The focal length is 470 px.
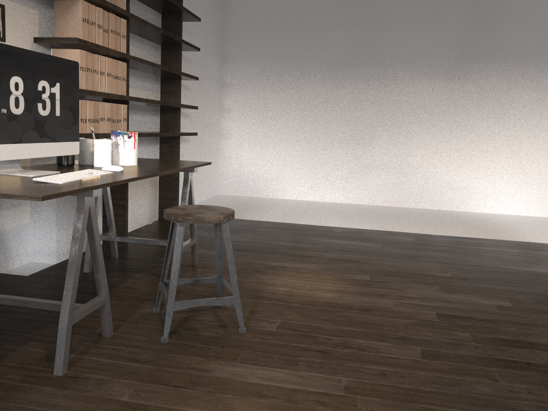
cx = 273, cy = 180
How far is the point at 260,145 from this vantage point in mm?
6083

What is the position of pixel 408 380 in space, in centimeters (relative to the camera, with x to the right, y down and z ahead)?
(49, 73, 174)

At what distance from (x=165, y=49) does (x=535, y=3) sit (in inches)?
163

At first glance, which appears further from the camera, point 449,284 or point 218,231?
point 449,284

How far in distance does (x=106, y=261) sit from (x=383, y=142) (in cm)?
379

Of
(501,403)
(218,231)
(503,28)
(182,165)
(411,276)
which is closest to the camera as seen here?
(501,403)

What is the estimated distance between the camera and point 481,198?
18.5 ft

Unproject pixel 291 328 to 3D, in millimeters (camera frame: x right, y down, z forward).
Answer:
(81, 669, 2147)

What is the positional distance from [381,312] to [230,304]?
0.80 m

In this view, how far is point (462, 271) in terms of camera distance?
125 inches

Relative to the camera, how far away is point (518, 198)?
5573mm

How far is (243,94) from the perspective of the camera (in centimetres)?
605

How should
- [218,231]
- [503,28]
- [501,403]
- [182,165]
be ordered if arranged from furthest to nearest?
[503,28] → [182,165] → [218,231] → [501,403]

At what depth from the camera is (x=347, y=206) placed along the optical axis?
5.68 metres

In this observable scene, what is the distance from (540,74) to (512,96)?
1.23 feet

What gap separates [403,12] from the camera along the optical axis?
5.60 metres

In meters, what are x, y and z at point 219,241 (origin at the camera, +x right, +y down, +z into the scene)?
(-0.27, 0.29, 2.30)

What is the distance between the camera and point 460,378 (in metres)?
1.77

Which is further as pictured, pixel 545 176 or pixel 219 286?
pixel 545 176

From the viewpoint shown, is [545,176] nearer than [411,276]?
No

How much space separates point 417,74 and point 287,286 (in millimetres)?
3837

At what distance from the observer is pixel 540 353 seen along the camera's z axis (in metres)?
2.00

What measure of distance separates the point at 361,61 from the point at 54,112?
14.1ft
